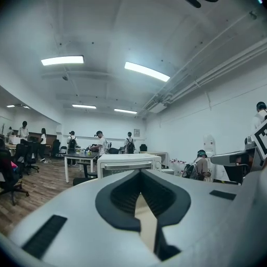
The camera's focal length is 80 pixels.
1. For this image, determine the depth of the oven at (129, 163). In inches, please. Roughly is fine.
18 in
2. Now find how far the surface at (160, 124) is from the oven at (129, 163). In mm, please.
3939 mm
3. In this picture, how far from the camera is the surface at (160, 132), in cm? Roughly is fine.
401 cm
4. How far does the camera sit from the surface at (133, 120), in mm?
5302 mm
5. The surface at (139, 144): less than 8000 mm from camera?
yes
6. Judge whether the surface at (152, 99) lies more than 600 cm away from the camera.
no
